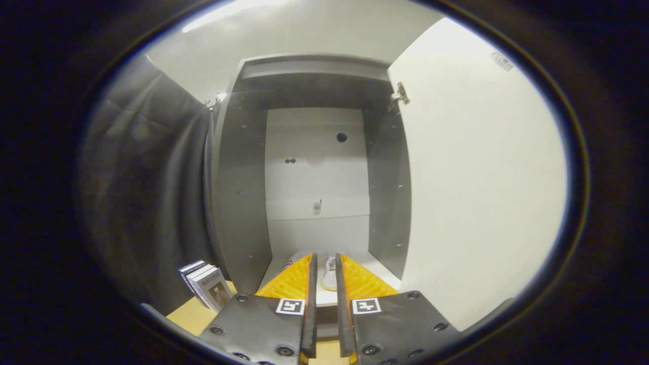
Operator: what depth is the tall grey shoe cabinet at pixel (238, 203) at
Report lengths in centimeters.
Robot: 29.1 centimeters
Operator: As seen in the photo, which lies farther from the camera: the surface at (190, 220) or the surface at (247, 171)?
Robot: The surface at (190, 220)
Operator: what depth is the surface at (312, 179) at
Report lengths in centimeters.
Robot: 53.9 centimeters
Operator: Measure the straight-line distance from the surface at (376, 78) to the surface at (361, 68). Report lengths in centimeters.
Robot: 4.6 centimeters
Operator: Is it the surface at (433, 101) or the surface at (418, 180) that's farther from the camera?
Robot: The surface at (418, 180)
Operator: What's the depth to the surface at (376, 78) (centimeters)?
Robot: 28.7 centimeters
